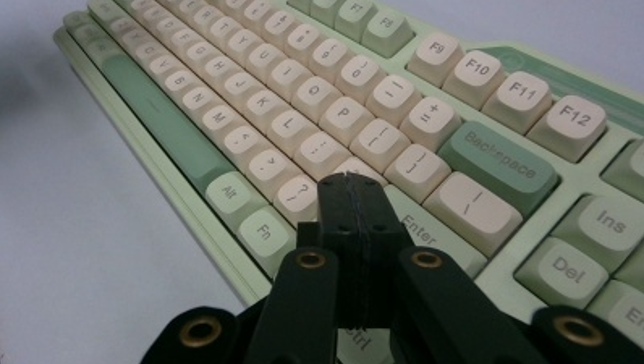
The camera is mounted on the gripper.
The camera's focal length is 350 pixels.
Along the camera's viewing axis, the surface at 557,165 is 0.12 meters out.
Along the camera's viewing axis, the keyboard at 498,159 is 0.12 meters out.
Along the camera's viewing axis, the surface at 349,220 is 0.07 meters out.
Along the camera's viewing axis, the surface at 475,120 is 0.13 meters out.
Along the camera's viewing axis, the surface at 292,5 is 0.19 meters out.
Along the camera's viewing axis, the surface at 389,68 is 0.16 meters out.
